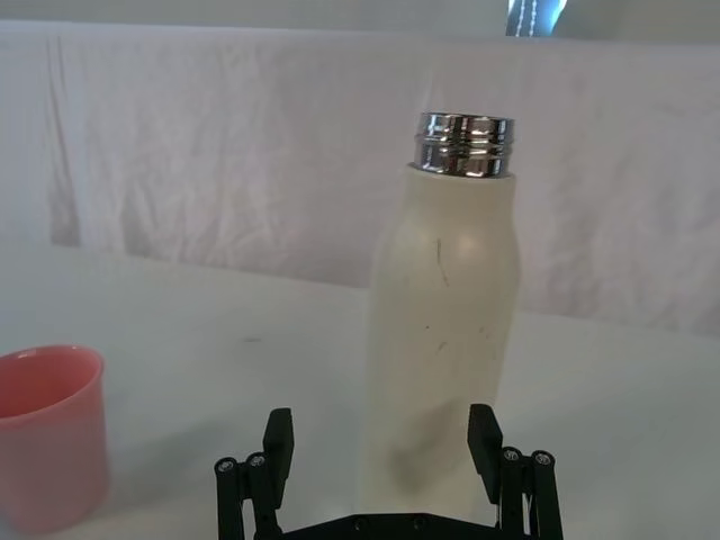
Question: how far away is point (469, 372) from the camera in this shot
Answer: From the viewpoint of this photo, point (469, 372) is 18.7 cm away.

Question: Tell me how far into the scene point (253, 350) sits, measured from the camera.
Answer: The camera is separated from point (253, 350) by 42.6 cm.

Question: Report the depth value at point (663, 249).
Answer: Looking through the camera, point (663, 249) is about 54.6 cm away.

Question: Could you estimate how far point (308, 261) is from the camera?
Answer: The estimated depth of point (308, 261) from the camera is 64.9 cm.

